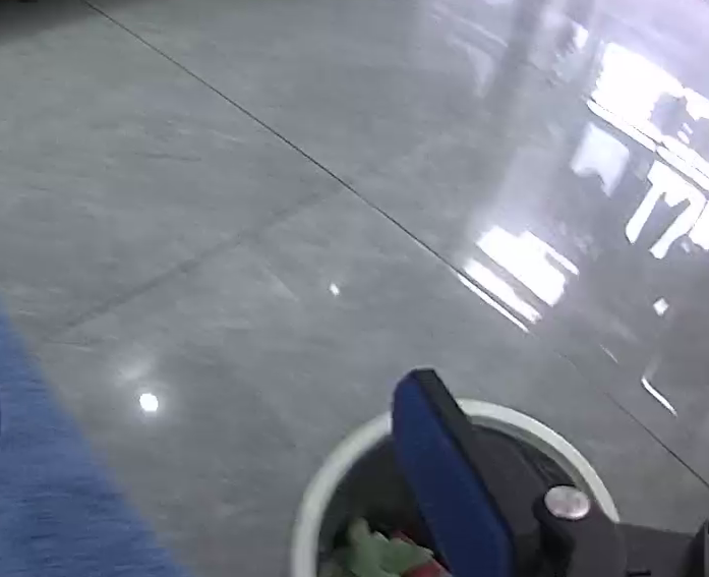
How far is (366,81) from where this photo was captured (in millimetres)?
1294

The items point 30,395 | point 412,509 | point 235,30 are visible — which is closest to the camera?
point 30,395

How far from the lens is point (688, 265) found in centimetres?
110.3

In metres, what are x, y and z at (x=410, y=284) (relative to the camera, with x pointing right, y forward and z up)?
(0.082, 0.912, 0.005)

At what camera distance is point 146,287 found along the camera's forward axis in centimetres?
80.4

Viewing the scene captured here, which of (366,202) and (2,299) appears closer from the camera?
(2,299)

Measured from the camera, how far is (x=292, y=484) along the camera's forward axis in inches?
26.41

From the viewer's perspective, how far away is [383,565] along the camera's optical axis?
0.513m

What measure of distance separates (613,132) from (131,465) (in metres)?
1.271

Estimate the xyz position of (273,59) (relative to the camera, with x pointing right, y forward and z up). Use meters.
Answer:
(-0.166, 1.288, 0.496)

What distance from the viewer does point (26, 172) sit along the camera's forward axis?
898 millimetres

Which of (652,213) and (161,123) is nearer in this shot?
(161,123)

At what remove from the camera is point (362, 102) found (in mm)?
1233

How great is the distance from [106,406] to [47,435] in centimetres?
54.2

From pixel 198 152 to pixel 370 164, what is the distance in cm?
30.2

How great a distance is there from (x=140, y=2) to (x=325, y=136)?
693mm

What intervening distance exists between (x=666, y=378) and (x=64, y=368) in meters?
0.869

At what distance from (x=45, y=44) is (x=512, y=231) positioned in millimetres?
1049

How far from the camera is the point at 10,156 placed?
918 mm

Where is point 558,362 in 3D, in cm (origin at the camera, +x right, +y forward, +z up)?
(30.0, 87.3, -11.1)

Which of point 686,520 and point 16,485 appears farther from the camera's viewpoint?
point 686,520

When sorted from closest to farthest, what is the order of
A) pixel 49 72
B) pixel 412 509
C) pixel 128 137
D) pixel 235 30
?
pixel 412 509 → pixel 128 137 → pixel 49 72 → pixel 235 30

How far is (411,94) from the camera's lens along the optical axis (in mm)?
1297
